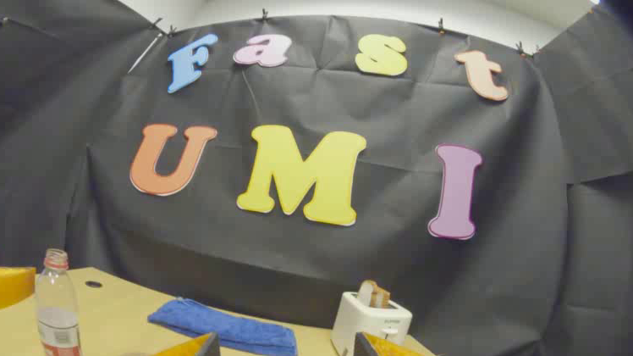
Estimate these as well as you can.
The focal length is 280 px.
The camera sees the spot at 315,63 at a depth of 97.5 cm.
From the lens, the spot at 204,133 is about 88.4 cm away.
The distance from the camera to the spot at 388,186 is 75.0 cm.
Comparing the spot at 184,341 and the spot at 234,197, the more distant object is the spot at 234,197.
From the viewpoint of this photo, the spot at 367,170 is 77.6 cm away.
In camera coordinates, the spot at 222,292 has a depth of 69.1 cm.
